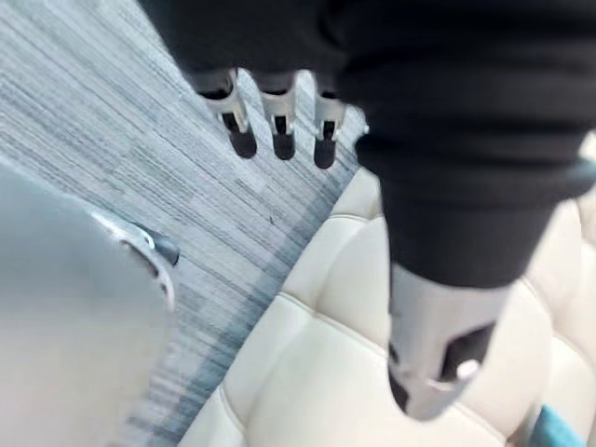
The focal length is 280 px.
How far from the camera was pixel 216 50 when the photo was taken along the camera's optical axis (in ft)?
0.226

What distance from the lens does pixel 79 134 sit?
19.82 inches

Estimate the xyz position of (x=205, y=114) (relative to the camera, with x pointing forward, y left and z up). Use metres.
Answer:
(0.601, 0.213, 0.254)

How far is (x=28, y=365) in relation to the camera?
0.344 ft

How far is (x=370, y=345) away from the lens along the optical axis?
1.062 ft

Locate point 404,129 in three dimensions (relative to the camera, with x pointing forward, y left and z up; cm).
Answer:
(5.0, -1.8, 1.8)

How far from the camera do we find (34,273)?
111 mm

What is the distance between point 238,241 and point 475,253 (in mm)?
601

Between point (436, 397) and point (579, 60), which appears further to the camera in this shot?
point (436, 397)

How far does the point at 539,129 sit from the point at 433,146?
0.046 ft

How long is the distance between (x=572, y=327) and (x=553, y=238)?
16.3cm

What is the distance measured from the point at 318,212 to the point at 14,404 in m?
0.639

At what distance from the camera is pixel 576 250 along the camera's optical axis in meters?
0.524

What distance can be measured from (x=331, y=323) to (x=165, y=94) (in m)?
0.548

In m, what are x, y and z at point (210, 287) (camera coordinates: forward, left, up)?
(0.591, 0.198, -0.113)

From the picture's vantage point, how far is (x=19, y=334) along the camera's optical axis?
10.2 centimetres

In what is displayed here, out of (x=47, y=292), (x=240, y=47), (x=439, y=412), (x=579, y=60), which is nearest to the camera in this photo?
(x=579, y=60)

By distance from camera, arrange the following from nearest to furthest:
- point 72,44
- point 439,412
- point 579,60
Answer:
1. point 579,60
2. point 439,412
3. point 72,44

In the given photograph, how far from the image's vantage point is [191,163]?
58.4 cm

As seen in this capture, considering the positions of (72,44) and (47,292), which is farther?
(72,44)

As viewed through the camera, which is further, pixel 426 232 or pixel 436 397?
pixel 436 397

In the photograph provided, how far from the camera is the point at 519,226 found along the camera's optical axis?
0.043 meters
